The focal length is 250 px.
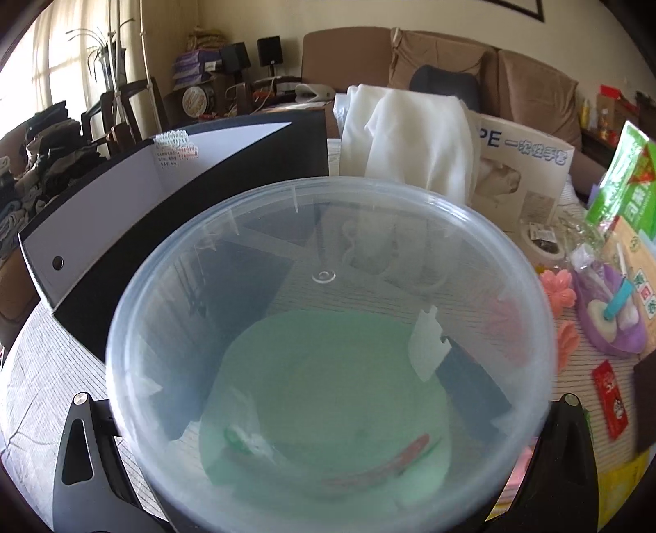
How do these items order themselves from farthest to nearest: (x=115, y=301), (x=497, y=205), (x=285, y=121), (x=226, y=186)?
(x=497, y=205) > (x=285, y=121) > (x=226, y=186) > (x=115, y=301)

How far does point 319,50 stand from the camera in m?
1.06

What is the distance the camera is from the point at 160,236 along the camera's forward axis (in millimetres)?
100

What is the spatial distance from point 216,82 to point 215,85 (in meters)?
0.03

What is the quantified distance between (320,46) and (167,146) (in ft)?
4.41

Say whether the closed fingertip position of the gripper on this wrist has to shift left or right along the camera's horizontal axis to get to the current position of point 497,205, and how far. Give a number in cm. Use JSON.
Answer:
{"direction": "right", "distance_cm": 22.0}

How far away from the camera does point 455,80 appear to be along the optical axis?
851mm

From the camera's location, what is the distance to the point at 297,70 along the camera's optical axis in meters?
1.17

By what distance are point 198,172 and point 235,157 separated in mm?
215

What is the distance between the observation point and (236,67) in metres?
1.24

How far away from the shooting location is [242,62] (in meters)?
1.24

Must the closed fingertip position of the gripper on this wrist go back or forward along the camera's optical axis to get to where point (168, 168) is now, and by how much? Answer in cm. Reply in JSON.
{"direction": "forward", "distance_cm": 17.1}

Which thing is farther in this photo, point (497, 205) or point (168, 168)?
point (168, 168)

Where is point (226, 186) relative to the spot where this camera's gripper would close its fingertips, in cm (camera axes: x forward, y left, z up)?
(0.4, 5.7, 8.0)

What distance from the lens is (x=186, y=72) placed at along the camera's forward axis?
3.823 ft

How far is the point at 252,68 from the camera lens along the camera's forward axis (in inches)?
51.77

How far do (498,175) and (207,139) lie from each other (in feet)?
1.19

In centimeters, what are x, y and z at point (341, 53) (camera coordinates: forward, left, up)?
(103.8, -8.9, 117.0)

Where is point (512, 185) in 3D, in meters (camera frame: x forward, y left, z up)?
(0.243, -0.236, 0.099)

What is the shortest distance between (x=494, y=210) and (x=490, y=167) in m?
0.06

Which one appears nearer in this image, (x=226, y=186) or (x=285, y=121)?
(x=226, y=186)

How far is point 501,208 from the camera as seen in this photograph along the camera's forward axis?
0.27 metres

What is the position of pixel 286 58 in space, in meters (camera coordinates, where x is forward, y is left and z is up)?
(1.144, 0.237, 1.255)

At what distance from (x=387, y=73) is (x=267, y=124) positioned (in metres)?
1.21

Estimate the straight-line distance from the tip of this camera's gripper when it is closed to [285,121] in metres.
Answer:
0.21

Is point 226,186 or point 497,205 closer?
point 226,186

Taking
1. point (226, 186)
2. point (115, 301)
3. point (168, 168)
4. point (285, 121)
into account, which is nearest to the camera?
point (115, 301)
